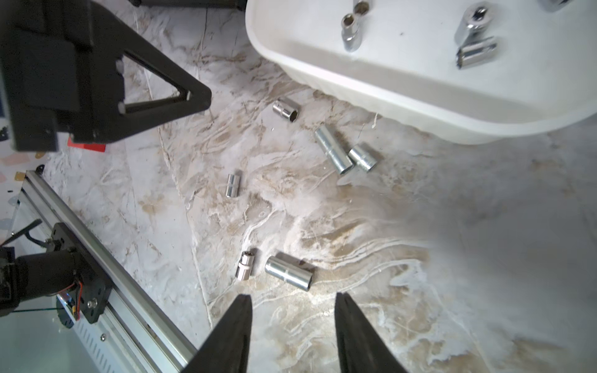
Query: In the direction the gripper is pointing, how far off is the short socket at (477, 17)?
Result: Still 13.5 cm.
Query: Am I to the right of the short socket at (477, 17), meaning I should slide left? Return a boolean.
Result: False
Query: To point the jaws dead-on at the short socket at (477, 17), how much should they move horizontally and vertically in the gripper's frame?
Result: It's 13.9 cm right and 12.4 cm up in the gripper's frame.
